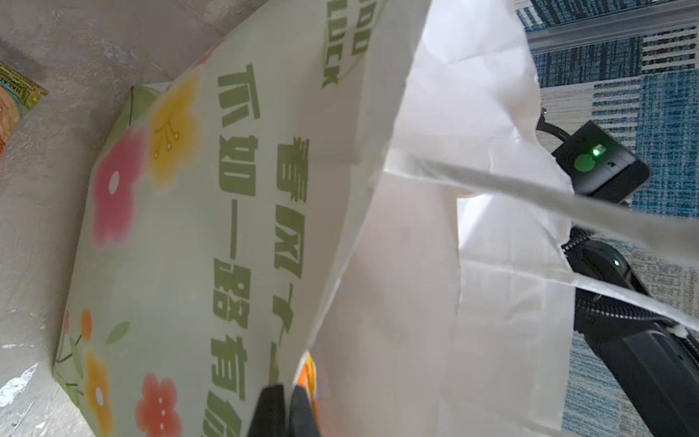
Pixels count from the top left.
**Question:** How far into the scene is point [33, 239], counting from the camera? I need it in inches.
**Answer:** 8.8

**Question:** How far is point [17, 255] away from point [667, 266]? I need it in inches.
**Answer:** 33.0

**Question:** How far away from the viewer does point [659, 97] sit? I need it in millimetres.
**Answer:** 699

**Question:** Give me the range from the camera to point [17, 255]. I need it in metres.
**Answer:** 0.217

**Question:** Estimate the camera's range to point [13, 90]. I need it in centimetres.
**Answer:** 18.6

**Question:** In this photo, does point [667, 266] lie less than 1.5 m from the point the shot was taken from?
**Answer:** Yes.

